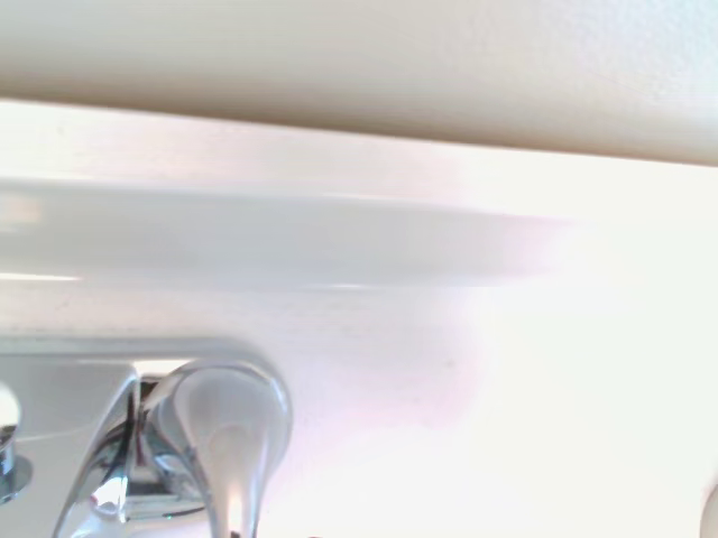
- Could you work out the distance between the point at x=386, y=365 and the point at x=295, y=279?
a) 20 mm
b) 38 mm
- b
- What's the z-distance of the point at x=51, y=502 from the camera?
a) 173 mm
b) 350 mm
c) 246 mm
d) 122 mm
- a
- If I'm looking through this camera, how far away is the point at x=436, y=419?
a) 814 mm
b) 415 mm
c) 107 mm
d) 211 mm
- d
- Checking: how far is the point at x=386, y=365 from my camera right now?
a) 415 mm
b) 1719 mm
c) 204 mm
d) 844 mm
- c
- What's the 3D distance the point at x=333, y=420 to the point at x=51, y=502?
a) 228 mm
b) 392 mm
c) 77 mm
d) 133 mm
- c
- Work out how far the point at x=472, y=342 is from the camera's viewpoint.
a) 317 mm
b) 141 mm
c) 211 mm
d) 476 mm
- c
